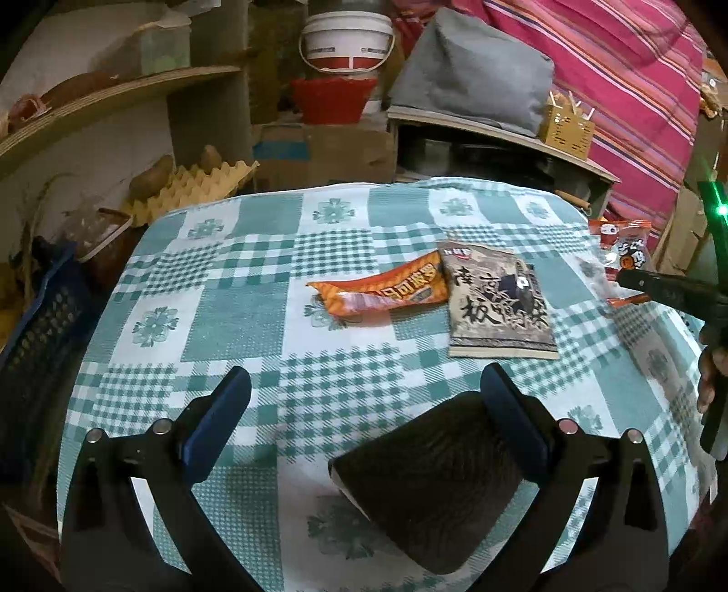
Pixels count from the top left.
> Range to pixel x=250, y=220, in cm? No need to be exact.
Approx. 30 cm
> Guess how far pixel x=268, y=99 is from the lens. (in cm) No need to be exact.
Approx. 65 cm
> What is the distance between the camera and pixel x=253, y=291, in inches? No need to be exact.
Approx. 9 in
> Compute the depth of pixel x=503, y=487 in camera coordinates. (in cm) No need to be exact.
Approx. 8 cm
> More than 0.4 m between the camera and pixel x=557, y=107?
Yes
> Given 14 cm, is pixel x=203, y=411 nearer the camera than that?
Yes
